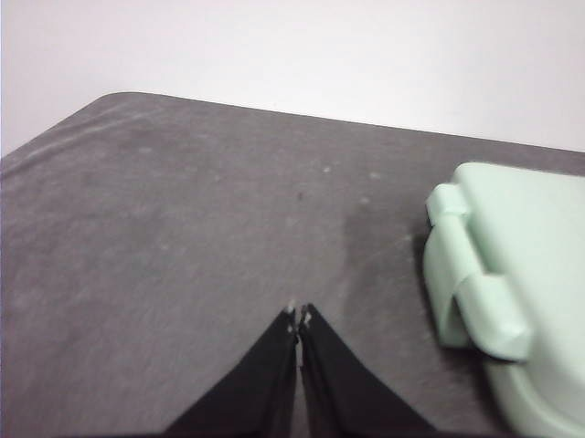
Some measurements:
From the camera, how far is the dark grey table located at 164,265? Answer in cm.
Estimated at 35.9 cm.

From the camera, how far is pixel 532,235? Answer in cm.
Estimated at 29.2 cm.

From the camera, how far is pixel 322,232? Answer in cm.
Estimated at 42.6 cm.

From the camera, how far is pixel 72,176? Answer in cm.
Estimated at 46.4 cm.

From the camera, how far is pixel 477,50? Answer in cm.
Estimated at 64.0 cm.

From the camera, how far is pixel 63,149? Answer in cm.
Estimated at 51.4 cm.

